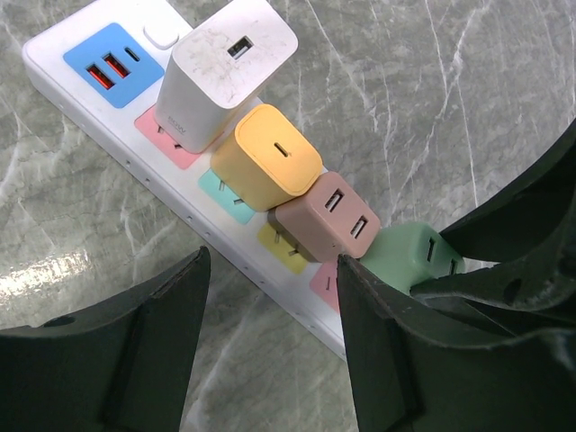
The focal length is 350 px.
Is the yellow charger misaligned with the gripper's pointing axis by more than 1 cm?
Yes.
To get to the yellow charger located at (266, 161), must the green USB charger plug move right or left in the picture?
left
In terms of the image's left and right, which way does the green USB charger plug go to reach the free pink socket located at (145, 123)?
left
